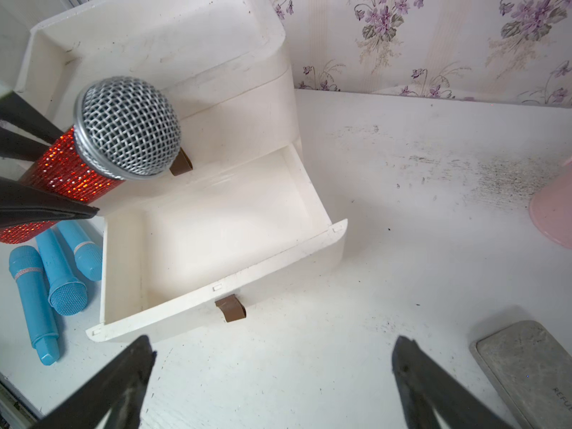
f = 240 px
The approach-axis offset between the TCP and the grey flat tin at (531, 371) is 86 mm.
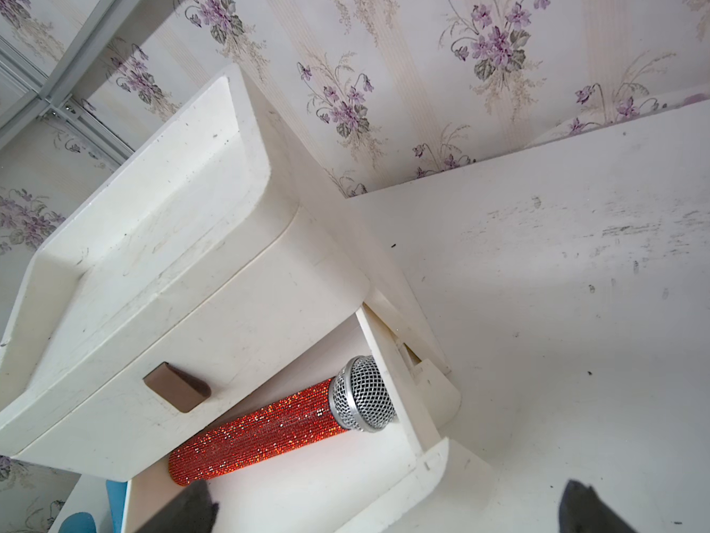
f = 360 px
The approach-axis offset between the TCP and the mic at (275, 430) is 141 mm.
